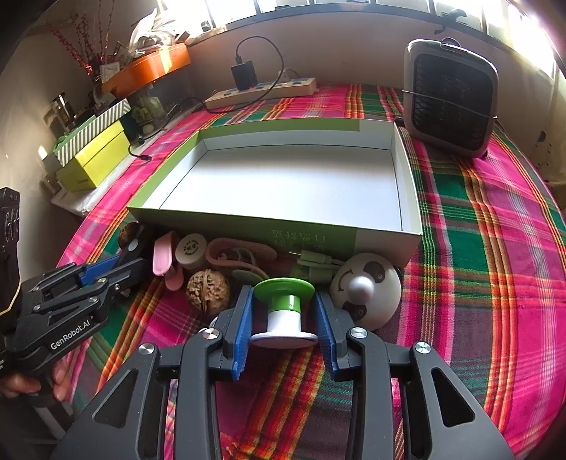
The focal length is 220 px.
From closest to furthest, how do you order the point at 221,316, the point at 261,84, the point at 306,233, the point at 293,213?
the point at 221,316, the point at 306,233, the point at 293,213, the point at 261,84

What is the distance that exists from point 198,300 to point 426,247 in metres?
0.154

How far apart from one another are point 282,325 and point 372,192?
0.129 meters

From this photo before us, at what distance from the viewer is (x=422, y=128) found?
0.186 m

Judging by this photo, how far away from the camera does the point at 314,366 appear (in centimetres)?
10.2

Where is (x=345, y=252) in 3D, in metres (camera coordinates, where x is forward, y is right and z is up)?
(0.124, 0.038, -0.009)

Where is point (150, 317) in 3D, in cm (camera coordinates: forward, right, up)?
(13.7, -10.0, -6.1)

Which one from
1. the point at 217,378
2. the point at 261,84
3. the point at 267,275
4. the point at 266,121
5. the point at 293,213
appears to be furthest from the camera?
the point at 261,84

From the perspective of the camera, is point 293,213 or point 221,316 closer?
point 221,316

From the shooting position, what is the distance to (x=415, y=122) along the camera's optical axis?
0.189 m

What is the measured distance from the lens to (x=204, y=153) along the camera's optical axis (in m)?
0.267

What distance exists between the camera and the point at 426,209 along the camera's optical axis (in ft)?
0.487

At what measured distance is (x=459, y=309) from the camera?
0.097 metres

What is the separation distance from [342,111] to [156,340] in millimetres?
361

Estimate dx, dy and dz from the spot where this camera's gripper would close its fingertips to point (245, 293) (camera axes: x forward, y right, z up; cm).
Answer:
(-2.2, -1.9, 0.8)

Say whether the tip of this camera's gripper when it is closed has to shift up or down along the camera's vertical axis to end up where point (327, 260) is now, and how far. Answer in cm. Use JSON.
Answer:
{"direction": "up", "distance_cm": 2.2}

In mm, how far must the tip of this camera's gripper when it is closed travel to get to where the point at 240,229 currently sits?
50

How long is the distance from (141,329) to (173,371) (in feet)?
0.325

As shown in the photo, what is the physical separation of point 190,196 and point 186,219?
0.075m

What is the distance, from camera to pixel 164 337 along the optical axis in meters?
0.125

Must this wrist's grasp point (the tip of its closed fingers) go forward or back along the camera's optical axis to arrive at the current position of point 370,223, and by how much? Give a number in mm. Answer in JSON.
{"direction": "forward", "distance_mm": 20}

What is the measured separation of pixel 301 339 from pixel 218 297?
57mm

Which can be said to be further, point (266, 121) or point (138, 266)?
point (266, 121)

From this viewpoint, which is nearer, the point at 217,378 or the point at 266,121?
the point at 217,378

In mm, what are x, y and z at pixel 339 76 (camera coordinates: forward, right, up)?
(398, 136, 376)

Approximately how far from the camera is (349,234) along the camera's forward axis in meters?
0.112

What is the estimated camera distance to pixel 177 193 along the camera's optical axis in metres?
0.222
